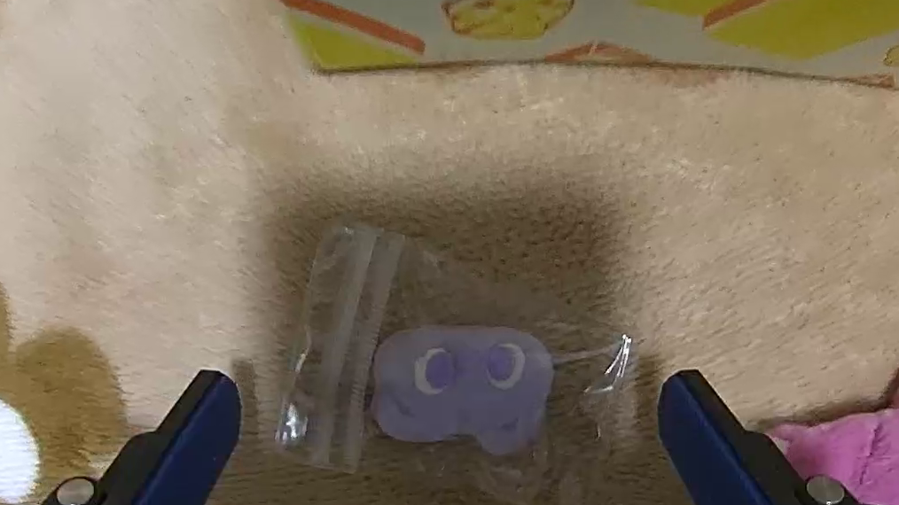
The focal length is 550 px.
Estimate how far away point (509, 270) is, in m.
0.13
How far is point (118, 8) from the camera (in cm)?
14.1
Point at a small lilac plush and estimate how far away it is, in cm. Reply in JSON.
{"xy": [462, 376], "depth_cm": 11.5}
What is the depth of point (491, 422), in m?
0.12
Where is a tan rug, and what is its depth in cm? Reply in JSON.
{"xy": [13, 142], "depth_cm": 13.4}
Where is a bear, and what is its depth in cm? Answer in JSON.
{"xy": [892, 458], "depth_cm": 9.1}
